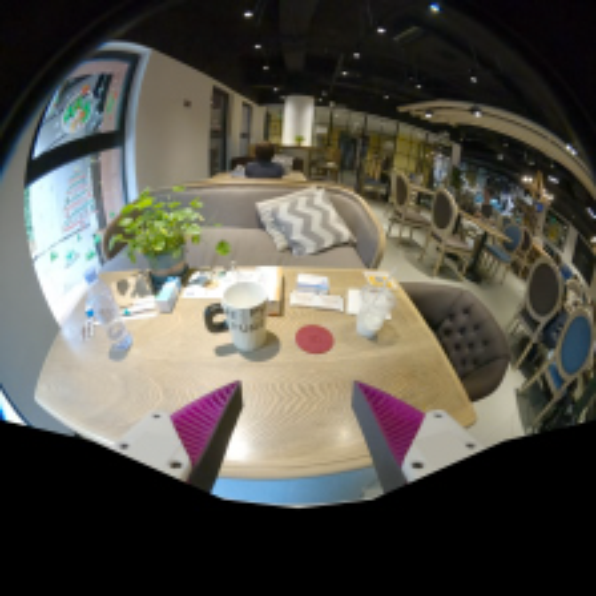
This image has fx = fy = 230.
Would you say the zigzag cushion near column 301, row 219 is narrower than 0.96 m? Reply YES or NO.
YES.
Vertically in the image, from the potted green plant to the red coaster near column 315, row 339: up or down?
Down.
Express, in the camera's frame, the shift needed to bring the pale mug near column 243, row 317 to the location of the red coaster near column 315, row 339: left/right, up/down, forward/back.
Right by 0.142 m, down by 0.060 m, forward by 0.116 m.
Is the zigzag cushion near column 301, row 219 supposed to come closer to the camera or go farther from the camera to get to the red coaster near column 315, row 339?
Closer.
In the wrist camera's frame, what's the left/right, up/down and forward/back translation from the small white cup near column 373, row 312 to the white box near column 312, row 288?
Left by 0.134 m, up by 0.061 m, forward by 0.166 m.
